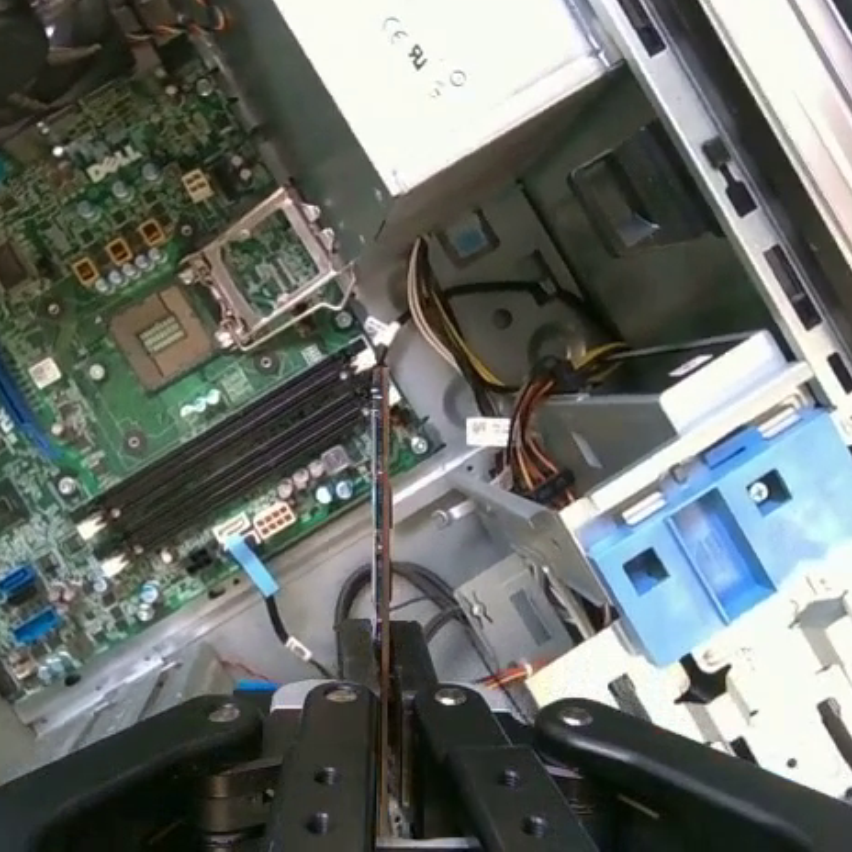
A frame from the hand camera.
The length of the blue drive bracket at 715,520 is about 81 mm.
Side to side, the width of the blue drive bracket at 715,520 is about 45 mm.
